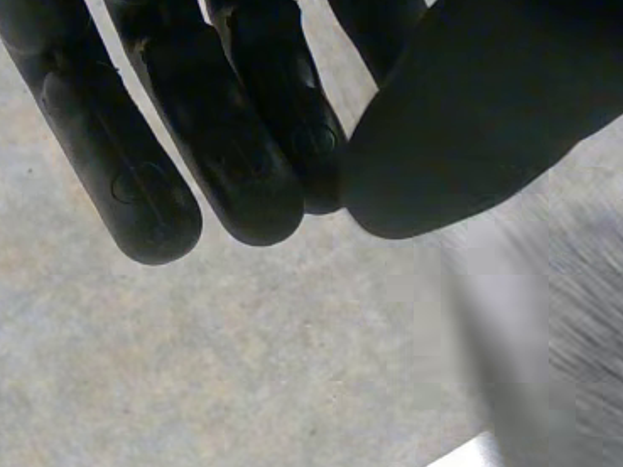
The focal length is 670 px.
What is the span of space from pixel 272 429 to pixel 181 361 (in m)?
0.123

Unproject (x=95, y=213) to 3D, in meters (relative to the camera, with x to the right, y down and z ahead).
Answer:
(-0.219, -0.020, 0.683)

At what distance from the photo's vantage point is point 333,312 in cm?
72.3

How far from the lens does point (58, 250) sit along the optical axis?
677mm

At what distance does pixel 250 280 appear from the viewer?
70.9 centimetres

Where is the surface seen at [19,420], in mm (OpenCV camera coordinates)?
(-294, 190, 671)

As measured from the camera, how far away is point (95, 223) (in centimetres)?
68.3

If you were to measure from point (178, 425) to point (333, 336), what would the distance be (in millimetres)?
189

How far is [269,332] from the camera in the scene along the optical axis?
71.2 cm

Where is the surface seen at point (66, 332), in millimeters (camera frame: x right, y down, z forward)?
(-248, 102, 678)

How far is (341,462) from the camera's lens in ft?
2.375

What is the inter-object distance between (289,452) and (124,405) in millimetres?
183

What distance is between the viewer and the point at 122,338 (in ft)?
2.254

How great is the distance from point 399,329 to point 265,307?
0.496 feet

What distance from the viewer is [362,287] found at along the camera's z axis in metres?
0.729

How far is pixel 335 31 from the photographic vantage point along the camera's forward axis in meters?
0.725

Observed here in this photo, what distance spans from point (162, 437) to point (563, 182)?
0.533 metres

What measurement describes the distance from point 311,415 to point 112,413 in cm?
20.9
